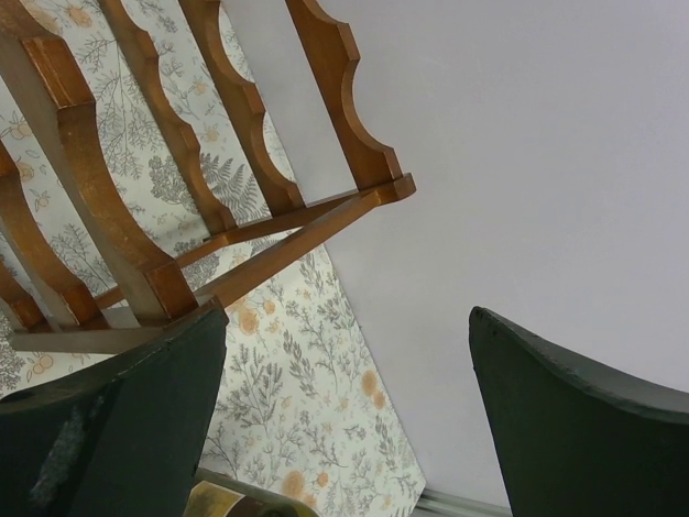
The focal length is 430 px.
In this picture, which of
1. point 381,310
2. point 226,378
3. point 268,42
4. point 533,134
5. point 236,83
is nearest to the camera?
point 236,83

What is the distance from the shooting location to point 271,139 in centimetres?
60.6

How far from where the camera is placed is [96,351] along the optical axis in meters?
0.24

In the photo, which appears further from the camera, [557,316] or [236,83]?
[557,316]

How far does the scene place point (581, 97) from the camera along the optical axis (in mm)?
392

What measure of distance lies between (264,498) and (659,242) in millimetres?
425

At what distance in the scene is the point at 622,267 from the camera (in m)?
0.44

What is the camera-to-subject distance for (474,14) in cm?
41.0

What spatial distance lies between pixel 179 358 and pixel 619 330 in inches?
19.67

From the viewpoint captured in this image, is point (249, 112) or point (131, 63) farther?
point (131, 63)

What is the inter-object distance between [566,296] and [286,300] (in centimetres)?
34.6

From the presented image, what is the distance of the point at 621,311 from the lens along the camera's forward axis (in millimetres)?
457

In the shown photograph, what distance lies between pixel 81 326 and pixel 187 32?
0.42 metres

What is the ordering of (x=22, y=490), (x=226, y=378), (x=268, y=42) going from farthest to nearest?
(x=268, y=42) > (x=226, y=378) > (x=22, y=490)

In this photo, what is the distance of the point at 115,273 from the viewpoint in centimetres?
19.9

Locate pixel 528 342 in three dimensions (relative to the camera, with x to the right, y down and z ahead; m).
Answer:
(0.046, 0.021, 0.106)

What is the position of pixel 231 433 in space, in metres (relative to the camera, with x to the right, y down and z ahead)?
(-0.130, 0.203, 0.493)

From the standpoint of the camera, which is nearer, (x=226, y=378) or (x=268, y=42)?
(x=226, y=378)

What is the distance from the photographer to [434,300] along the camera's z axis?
59.0cm

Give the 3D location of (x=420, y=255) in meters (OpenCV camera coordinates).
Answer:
(0.101, -0.003, 0.569)

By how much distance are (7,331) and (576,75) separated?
53.7cm

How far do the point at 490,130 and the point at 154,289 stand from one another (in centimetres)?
38.4

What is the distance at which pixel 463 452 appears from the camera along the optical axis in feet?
2.27
